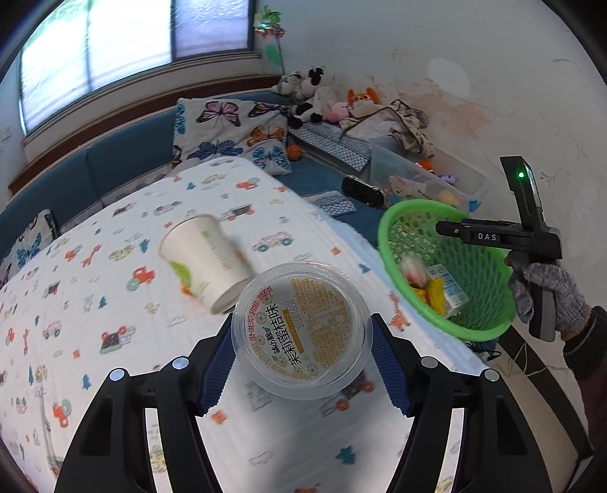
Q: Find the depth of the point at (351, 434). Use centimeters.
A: 15.4 cm
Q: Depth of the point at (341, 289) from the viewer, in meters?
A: 0.113 m
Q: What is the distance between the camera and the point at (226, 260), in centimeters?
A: 20.2 cm
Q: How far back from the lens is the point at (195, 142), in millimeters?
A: 890 mm
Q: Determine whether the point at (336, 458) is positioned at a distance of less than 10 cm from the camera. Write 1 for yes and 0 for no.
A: 0
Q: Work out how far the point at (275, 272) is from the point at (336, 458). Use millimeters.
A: 167 mm
